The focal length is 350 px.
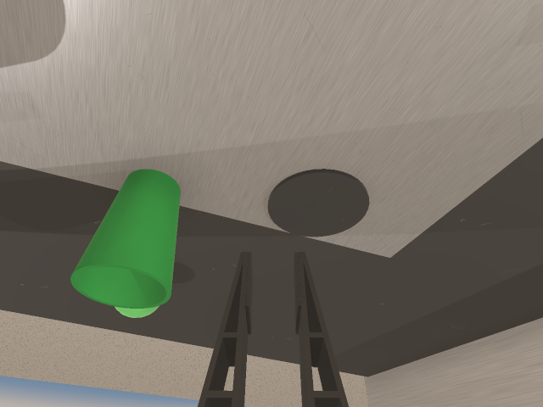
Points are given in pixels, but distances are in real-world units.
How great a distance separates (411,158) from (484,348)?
45.7cm

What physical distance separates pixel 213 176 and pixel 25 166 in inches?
5.93

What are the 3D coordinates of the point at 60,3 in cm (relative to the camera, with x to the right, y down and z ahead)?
(-11.4, -10.8, 19.0)

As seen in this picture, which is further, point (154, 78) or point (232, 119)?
point (232, 119)

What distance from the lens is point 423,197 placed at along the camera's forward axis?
30.7 cm

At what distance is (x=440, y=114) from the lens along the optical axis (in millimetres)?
241

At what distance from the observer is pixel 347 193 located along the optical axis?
29.8cm

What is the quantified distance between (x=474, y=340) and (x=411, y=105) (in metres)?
0.510

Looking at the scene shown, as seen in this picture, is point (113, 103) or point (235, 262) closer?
point (113, 103)

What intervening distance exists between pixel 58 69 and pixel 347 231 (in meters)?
0.268

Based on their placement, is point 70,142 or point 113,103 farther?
point 70,142

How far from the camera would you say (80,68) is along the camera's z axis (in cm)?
21.8

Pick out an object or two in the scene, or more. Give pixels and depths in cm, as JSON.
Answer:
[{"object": "cup", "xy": [133, 245], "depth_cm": 23.0}, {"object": "coaster", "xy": [318, 203], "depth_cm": 30.8}]

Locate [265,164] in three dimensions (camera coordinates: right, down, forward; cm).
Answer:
(-0.4, -3.1, 27.9)

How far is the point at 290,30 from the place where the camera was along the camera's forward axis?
7.84 inches

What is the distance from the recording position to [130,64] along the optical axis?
21.6 cm

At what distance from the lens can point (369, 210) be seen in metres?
0.322

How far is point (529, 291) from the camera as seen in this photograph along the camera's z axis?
0.442 meters
